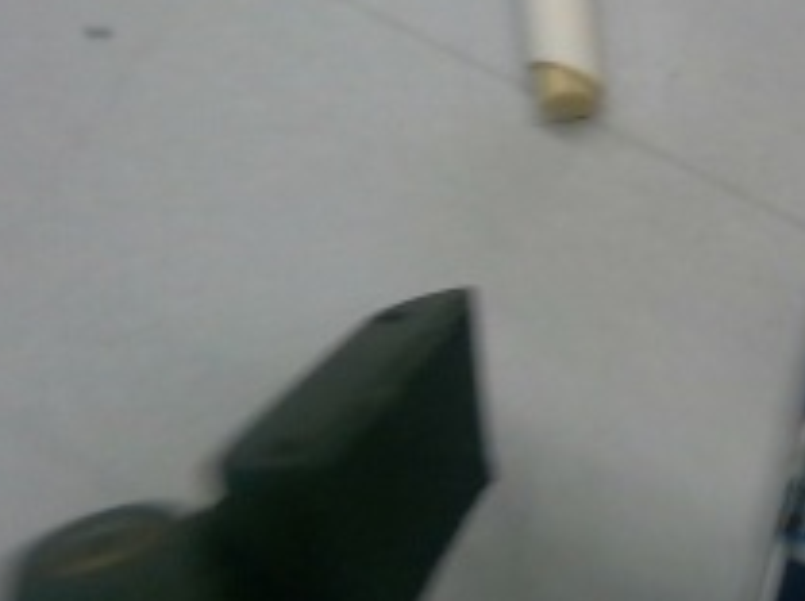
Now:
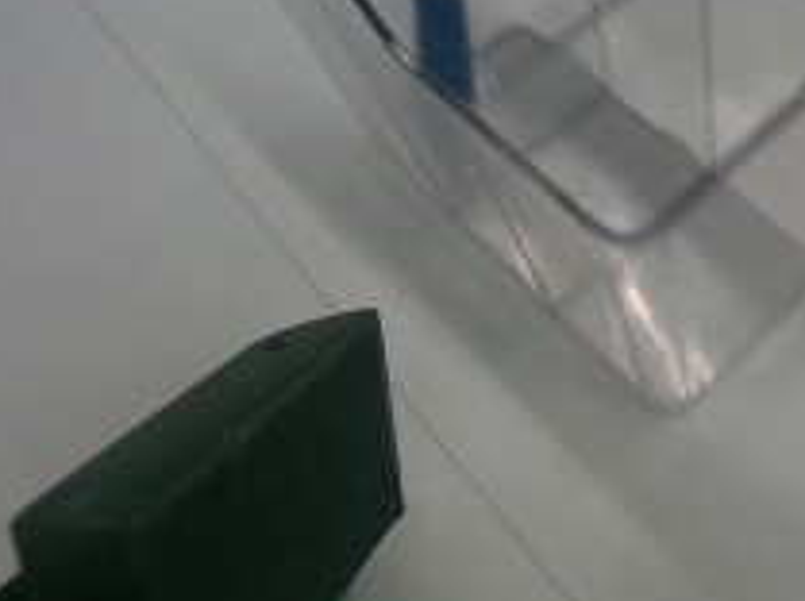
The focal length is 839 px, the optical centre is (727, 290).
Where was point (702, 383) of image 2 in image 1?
out of view
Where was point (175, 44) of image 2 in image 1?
out of view
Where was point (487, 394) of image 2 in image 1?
out of view
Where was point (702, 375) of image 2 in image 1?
out of view
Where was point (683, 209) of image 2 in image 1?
out of view
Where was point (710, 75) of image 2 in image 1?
out of view
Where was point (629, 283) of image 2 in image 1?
out of view
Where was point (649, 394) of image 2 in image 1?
out of view
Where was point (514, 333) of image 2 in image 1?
out of view
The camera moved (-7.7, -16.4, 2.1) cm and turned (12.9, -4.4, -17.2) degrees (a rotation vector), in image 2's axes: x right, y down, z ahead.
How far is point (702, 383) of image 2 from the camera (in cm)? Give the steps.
Same point in image 1: out of view, so can't triangulate
Depth ≈ 20.2 cm
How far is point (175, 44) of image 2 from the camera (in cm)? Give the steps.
Same point in image 1: out of view, so can't triangulate
Depth ≈ 25.6 cm
